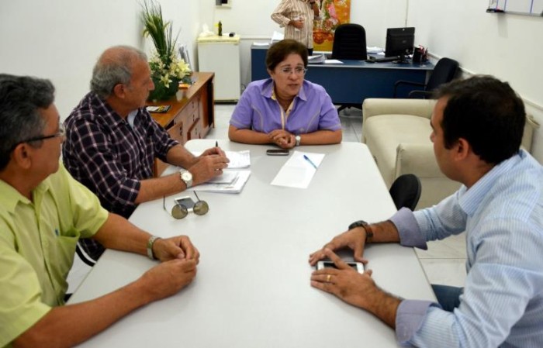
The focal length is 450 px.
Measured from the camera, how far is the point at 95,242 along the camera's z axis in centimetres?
186

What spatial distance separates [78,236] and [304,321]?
32.0 inches

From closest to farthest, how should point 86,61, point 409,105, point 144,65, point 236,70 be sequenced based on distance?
point 144,65
point 86,61
point 409,105
point 236,70

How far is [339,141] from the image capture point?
2.56m

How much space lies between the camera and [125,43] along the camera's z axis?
3.66 meters

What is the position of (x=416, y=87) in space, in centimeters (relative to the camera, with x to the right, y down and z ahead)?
(180, -106, 555)

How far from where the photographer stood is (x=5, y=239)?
3.56 feet

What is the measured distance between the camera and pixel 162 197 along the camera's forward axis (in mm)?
1862

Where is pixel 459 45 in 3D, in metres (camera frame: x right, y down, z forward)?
(2.02, -1.38, 4.82)

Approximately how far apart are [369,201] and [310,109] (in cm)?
93

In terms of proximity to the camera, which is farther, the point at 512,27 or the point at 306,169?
the point at 512,27

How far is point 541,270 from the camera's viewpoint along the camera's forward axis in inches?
40.5

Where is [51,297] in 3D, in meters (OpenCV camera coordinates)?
(-0.64, 0.36, 1.32)

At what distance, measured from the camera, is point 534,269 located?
102 centimetres

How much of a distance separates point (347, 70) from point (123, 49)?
4.02 metres

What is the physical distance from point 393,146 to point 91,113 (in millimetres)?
2487

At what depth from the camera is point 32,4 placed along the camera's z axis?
229 centimetres

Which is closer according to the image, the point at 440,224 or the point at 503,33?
the point at 440,224

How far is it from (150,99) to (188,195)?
2.10m

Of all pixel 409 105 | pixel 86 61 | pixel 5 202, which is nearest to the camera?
pixel 5 202

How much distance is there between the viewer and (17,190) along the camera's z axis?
3.86 ft

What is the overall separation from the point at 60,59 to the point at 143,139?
90 cm

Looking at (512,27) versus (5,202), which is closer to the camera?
(5,202)
